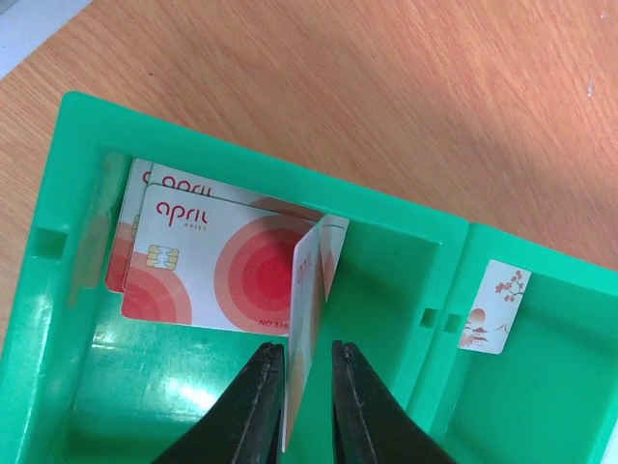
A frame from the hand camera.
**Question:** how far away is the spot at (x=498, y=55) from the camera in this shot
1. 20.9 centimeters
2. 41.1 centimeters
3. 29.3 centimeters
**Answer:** 1

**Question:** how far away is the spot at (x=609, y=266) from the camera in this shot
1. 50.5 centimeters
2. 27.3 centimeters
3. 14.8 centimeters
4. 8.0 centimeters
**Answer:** 2

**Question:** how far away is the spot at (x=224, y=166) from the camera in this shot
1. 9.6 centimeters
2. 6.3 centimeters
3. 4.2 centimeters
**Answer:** 1

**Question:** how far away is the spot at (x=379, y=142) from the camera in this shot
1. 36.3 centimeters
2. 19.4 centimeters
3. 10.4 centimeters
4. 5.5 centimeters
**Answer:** 2

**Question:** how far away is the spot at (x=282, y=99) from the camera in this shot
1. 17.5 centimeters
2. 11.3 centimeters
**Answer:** 1

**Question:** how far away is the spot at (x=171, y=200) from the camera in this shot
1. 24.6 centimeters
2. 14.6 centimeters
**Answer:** 2

